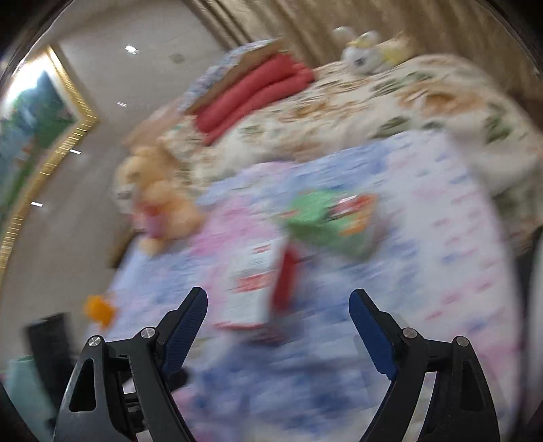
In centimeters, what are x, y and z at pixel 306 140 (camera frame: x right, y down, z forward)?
(6.6, -20.0, 41.7)

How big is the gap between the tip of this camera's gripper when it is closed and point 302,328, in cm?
4.3

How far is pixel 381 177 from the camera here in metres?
0.204

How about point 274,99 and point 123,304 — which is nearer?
point 123,304

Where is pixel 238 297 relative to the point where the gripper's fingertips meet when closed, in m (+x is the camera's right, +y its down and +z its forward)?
(-0.039, 0.028, 0.073)

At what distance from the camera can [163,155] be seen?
1.065m

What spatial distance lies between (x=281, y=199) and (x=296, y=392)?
0.230m

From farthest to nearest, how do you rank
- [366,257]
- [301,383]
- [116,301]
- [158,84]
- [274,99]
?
1. [158,84]
2. [274,99]
3. [116,301]
4. [366,257]
5. [301,383]

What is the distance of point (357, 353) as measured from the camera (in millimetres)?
111

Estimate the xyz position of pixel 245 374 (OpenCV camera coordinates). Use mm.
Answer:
(-24, 112, 138)

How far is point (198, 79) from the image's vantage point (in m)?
0.712

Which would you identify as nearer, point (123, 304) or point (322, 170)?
point (322, 170)

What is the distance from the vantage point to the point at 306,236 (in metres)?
0.192

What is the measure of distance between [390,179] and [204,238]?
0.284 m

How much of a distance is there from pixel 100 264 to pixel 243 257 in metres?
1.331

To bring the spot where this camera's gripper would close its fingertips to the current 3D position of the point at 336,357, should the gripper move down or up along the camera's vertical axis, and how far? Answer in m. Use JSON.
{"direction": "down", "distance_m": 0.045}

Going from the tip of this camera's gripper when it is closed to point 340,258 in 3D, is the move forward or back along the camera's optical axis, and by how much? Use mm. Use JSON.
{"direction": "forward", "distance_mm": 40}

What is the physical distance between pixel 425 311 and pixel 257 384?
130 millimetres

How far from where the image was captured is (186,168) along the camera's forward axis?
1062 mm

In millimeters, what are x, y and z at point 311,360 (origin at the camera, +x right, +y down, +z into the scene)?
(24, 88, 124)

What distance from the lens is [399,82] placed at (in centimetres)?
29.4

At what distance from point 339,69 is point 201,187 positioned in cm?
89.0

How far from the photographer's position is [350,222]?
15.4cm

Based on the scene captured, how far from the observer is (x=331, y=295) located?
0.498 feet

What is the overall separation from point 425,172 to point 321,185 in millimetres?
130

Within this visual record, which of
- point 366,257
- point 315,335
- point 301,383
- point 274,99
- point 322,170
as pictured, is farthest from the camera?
point 274,99

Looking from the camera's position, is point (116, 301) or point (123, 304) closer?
point (123, 304)
